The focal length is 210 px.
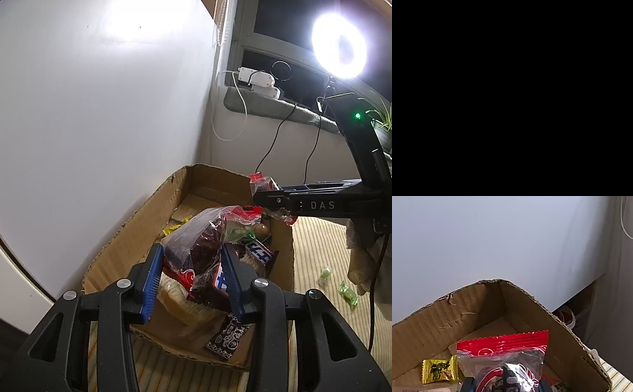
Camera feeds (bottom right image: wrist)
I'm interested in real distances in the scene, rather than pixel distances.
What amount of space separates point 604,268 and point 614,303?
102 mm

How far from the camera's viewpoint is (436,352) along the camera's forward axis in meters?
0.23

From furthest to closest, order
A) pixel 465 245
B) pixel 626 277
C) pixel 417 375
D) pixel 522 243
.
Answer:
pixel 626 277, pixel 522 243, pixel 465 245, pixel 417 375

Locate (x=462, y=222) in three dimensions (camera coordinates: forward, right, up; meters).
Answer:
(0.229, -0.055, 0.083)

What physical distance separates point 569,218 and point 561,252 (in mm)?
64

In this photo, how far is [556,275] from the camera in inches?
15.44

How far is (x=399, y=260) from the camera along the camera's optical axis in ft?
0.65

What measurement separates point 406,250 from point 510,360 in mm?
164

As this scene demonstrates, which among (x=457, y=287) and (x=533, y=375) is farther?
(x=457, y=287)

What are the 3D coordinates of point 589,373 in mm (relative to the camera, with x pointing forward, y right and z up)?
(144, 58, -57)

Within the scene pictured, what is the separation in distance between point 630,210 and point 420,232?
39.1 centimetres

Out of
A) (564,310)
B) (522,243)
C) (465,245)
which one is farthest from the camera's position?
(564,310)

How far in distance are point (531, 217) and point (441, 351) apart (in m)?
0.21

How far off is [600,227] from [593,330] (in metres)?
0.37

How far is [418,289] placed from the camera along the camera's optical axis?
23.0 cm

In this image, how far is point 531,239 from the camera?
1.019 ft

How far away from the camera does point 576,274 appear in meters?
0.43

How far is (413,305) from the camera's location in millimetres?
234

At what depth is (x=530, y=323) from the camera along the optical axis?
21.3cm

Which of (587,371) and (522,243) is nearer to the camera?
(587,371)

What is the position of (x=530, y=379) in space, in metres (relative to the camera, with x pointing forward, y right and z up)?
(0.100, 0.009, -0.042)

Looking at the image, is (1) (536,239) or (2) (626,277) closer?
(1) (536,239)

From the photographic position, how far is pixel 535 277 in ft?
1.18
